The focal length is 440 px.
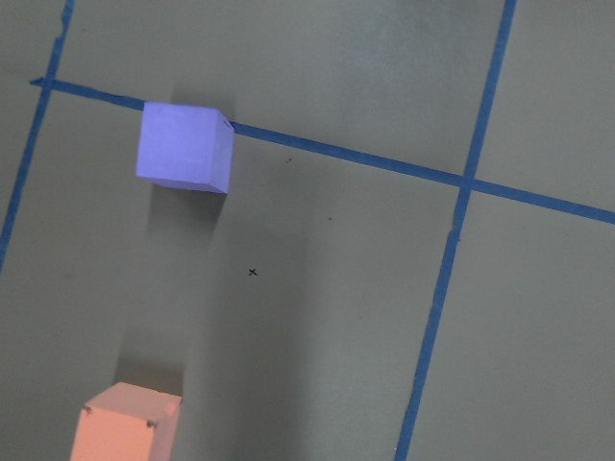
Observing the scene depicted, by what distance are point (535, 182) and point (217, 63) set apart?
12.14 inches

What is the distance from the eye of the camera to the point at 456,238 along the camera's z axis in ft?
1.297

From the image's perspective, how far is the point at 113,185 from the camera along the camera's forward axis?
0.414 metres

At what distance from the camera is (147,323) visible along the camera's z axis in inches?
16.00

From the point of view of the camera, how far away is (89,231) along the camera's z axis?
41.3cm

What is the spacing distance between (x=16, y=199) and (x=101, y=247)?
95mm

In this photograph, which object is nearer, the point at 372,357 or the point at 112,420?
the point at 112,420

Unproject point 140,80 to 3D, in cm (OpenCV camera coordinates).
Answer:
(-15.8, -14.0, 41.7)

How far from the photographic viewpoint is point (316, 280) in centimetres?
40.0

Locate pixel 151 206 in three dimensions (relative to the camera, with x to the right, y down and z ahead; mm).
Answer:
(-146, -20, 411)

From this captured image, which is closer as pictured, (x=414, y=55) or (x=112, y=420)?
(x=112, y=420)

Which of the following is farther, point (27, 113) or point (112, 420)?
point (27, 113)

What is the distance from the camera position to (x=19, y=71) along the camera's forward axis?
0.424 m

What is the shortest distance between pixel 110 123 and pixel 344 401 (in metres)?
0.335

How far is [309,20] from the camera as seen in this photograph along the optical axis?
0.411 metres

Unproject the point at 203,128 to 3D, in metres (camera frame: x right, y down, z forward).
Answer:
(-0.083, -0.080, 0.350)

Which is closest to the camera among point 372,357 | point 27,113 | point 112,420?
point 112,420

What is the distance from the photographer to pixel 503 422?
0.387 meters

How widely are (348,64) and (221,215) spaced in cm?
18.1

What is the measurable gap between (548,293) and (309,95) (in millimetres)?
276

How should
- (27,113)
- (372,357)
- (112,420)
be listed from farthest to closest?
(27,113) > (372,357) > (112,420)

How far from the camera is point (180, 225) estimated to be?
1.341 ft

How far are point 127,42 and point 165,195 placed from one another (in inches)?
5.93
